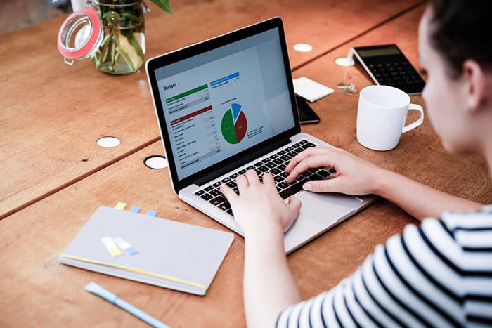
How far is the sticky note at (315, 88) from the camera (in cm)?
152.6
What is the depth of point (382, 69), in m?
1.622
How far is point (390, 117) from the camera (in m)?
1.275
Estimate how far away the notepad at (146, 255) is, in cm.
92.9
